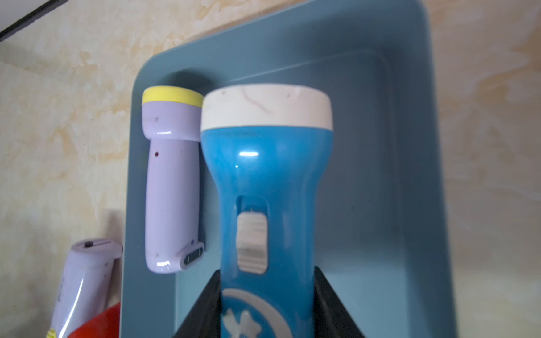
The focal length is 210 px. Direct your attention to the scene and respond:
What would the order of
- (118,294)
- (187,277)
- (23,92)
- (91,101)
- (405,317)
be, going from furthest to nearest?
(23,92) → (91,101) → (118,294) → (187,277) → (405,317)

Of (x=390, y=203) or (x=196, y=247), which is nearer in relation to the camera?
(x=390, y=203)

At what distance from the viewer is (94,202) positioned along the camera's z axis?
0.24 meters

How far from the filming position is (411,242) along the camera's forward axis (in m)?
0.11

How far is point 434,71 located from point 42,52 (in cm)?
50.2

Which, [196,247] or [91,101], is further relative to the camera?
[91,101]

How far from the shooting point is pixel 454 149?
111 millimetres

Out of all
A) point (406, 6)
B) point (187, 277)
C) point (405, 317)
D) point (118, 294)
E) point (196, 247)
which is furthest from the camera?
point (118, 294)

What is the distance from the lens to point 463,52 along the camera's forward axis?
112 millimetres

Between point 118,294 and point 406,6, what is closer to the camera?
point 406,6

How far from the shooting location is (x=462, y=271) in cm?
10.8

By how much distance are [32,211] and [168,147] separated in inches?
12.38

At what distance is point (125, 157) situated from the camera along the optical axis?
0.22 meters

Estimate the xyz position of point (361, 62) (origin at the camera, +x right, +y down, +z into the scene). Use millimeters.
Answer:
(57, -62, 129)

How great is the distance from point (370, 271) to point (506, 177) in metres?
0.08

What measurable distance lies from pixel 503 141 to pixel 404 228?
0.06 m

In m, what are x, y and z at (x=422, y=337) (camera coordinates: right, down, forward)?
(0.079, 0.082, 0.110)

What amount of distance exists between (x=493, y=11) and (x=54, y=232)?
0.45 m

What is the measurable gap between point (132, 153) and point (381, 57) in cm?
18.1

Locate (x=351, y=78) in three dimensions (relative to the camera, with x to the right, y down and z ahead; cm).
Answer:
(5.1, -5.4, 13.1)

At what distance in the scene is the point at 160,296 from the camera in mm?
169

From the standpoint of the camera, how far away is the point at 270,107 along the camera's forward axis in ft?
0.21

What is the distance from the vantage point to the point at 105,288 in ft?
0.66
